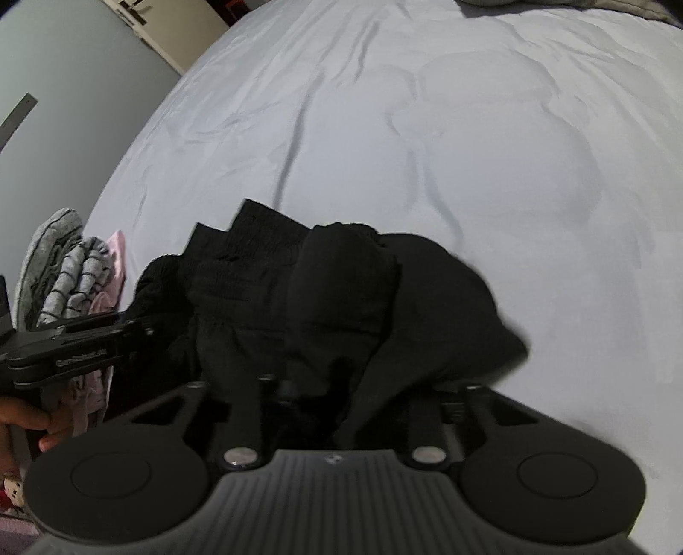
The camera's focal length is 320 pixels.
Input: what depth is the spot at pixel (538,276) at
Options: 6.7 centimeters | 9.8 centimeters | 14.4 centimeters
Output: 14.4 centimeters
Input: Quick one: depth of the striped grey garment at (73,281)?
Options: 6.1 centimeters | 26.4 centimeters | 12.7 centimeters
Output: 26.4 centimeters
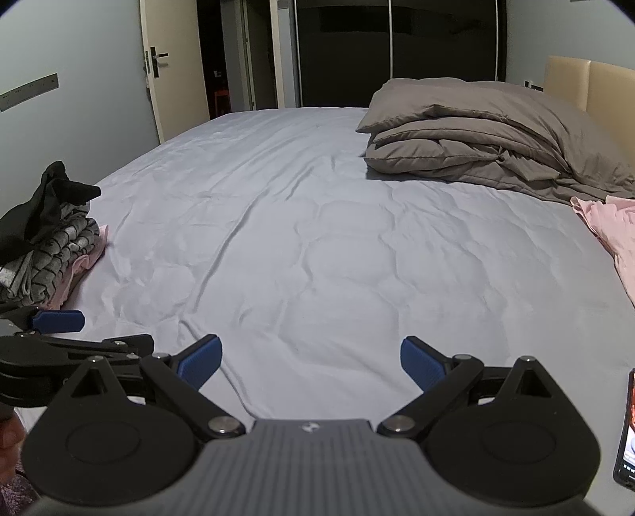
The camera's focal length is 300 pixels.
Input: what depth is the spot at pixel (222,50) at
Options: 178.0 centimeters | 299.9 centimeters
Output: 299.9 centimeters
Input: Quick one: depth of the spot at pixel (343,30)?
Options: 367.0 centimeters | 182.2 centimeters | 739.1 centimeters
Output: 182.2 centimeters
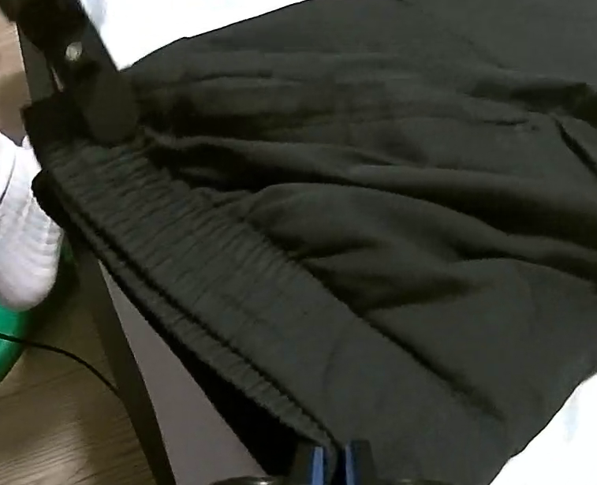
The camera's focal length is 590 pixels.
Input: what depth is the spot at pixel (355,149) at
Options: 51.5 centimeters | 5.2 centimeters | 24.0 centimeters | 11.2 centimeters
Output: 24.0 centimeters
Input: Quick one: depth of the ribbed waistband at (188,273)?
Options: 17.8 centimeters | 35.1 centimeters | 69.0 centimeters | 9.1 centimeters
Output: 17.8 centimeters
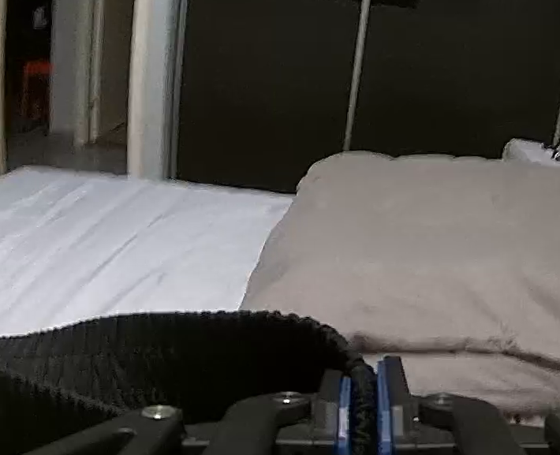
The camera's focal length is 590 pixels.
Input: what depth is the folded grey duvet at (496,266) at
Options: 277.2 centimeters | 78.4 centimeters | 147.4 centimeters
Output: 78.4 centimeters
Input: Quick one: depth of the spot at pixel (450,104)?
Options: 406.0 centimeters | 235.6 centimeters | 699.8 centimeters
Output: 235.6 centimeters
